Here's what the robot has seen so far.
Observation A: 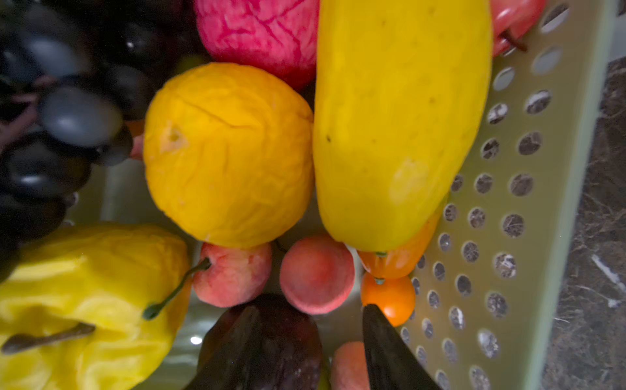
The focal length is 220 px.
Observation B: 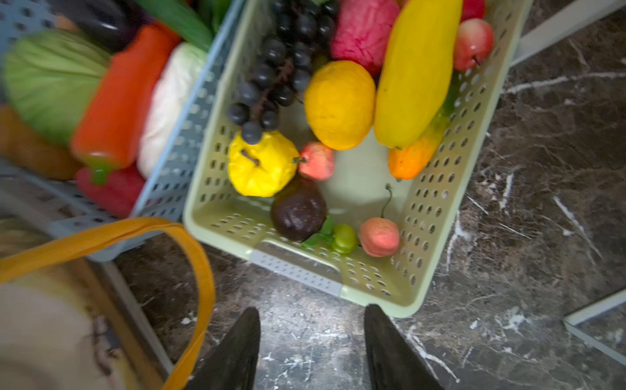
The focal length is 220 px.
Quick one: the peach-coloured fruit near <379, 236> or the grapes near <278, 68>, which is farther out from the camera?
peach-coloured fruit

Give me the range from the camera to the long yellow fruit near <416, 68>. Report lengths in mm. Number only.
168

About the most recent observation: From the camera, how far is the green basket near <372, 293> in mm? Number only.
184

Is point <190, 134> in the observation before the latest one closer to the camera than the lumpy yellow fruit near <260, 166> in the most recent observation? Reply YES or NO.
YES

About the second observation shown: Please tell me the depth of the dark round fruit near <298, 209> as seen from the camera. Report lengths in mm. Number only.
203

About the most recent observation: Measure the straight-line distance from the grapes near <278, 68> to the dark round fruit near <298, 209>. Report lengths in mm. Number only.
116

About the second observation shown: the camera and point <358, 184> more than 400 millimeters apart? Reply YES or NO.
NO

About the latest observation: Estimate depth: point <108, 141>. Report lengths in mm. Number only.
174

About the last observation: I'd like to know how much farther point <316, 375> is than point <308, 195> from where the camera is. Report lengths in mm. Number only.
61

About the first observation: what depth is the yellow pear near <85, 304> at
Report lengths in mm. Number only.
73

